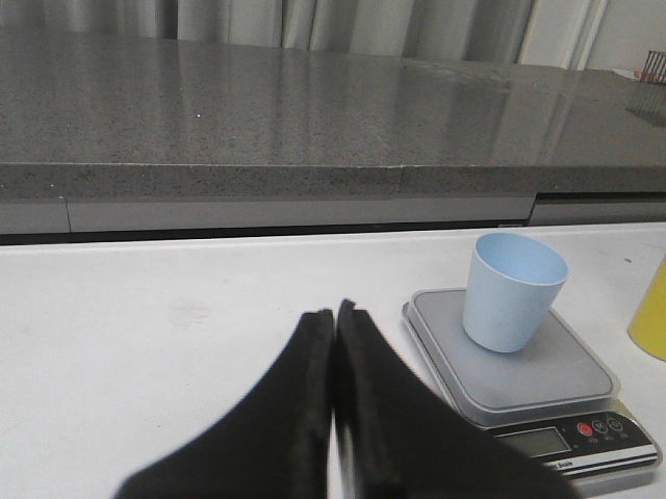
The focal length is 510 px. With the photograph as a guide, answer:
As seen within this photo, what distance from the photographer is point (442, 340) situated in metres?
0.444

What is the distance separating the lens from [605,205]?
754 millimetres

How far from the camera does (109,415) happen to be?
0.383 m

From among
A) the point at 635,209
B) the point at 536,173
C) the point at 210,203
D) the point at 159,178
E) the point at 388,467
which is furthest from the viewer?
the point at 635,209

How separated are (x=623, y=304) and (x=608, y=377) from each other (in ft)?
0.640

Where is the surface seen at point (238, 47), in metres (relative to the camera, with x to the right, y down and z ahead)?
(-0.202, -0.381, 1.089)

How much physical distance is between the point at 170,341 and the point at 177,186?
179mm

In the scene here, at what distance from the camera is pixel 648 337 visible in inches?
20.26

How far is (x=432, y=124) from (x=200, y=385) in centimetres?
52.6

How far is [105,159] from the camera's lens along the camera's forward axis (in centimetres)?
53.4

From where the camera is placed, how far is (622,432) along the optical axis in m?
0.401

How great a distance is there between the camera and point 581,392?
41.2cm

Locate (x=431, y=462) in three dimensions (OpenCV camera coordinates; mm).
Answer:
(12, 28, 62)

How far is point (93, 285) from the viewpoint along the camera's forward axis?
0.508m

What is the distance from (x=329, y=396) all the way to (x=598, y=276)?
2.085 feet

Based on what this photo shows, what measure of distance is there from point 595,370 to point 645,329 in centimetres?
12.6

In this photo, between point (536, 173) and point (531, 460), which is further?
point (536, 173)

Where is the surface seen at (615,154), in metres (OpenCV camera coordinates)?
(0.410, -0.105, 0.750)

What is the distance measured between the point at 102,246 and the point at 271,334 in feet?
0.750

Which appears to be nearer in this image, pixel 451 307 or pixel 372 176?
pixel 451 307

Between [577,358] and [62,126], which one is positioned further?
[62,126]

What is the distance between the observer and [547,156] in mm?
707

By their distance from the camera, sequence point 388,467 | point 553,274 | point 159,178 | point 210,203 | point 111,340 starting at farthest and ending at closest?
point 210,203
point 159,178
point 111,340
point 553,274
point 388,467
